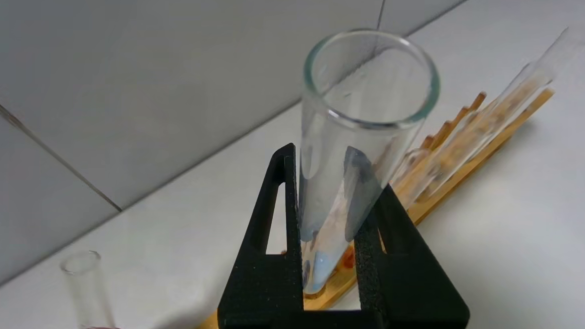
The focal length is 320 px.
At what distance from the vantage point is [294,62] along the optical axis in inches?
14.88

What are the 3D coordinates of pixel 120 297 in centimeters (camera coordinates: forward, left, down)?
(31.7, 17.0, 13.2)

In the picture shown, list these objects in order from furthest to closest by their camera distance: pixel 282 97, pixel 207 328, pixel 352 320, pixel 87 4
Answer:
pixel 282 97 → pixel 207 328 → pixel 87 4 → pixel 352 320

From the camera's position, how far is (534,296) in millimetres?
301

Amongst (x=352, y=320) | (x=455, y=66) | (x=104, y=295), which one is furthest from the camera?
(x=455, y=66)

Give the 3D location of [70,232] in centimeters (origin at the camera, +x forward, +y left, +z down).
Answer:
(33.8, 23.5, 7.2)

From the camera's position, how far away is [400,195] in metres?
0.268

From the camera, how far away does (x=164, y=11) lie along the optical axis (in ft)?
0.789

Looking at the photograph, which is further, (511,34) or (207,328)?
(511,34)

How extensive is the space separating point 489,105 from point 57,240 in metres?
0.465

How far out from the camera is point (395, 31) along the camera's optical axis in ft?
1.565

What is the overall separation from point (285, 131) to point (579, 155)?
0.359 meters

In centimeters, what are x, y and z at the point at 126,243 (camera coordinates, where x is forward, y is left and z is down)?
(34.7, 17.9, 8.6)

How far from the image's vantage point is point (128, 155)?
31.5 cm

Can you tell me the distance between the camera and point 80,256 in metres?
0.339

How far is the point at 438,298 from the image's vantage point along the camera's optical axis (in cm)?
6.8

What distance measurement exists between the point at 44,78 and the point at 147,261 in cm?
19.9

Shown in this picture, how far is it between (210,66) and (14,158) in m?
0.171

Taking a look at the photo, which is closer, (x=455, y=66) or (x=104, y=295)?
(x=104, y=295)

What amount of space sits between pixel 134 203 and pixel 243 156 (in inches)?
5.42

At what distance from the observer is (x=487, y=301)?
0.987 ft

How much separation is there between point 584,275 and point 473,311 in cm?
12.0

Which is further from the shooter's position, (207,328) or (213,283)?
(213,283)
